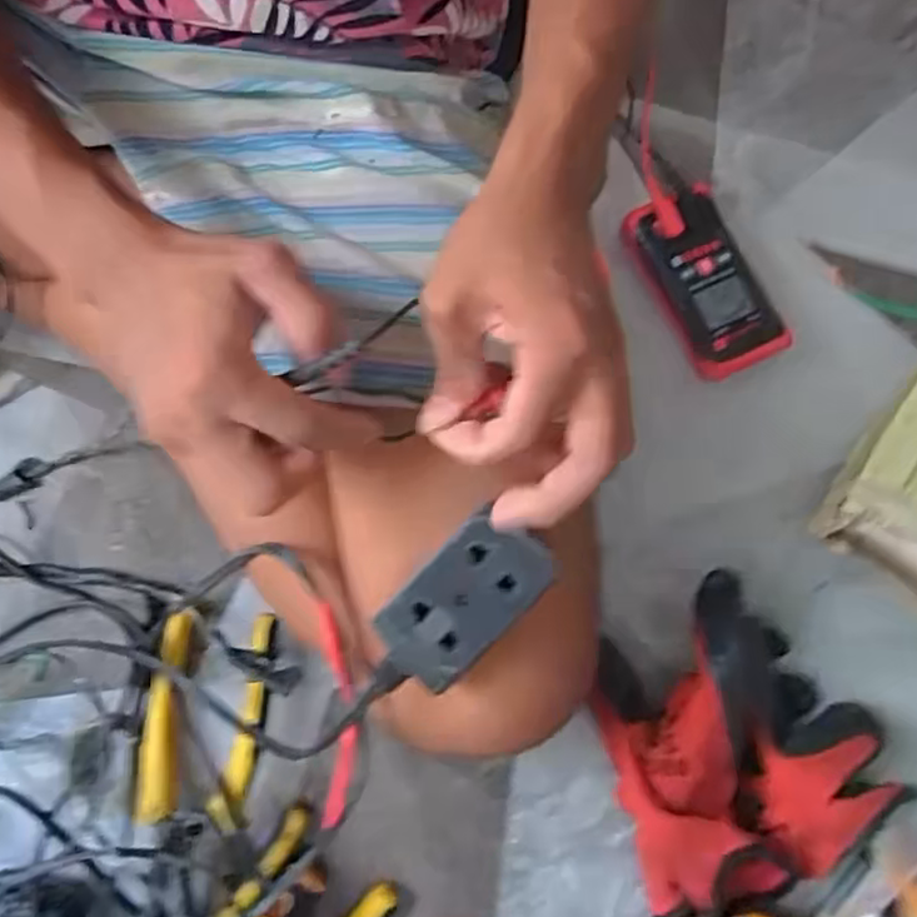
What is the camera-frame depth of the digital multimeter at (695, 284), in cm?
50.8
